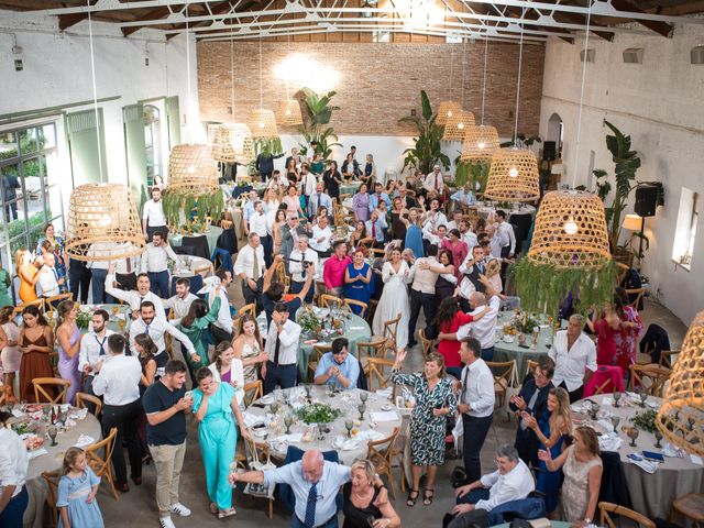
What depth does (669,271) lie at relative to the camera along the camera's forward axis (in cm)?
1157

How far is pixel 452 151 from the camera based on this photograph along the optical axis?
69.8 feet

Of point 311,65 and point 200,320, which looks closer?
point 200,320

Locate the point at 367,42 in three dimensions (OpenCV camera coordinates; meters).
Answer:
(0.44, -6.09, 20.34)

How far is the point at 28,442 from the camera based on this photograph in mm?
5863

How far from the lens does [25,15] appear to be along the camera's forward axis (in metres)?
10.0

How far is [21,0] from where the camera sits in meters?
9.45

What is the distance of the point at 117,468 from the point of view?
6.44 m

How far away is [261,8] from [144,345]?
545 inches

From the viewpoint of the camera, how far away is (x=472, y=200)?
15023mm

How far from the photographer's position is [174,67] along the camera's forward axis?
18406mm

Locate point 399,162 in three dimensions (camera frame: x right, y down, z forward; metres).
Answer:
(1.38, -2.93, 21.28)

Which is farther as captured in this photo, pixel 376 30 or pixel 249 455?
pixel 376 30

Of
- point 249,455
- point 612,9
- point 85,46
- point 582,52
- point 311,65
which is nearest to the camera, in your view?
point 249,455

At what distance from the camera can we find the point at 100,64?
43.7 ft

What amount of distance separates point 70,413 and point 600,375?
4880 millimetres

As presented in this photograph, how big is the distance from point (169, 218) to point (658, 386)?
507 cm

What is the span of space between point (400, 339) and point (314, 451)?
15.3ft

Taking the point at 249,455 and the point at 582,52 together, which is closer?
the point at 249,455

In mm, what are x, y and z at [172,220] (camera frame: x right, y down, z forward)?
(-1750, -423, 7203)

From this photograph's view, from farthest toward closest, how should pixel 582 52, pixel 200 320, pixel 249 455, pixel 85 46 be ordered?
pixel 582 52, pixel 85 46, pixel 200 320, pixel 249 455

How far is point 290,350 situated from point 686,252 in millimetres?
7141

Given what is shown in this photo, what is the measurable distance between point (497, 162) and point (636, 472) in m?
3.26
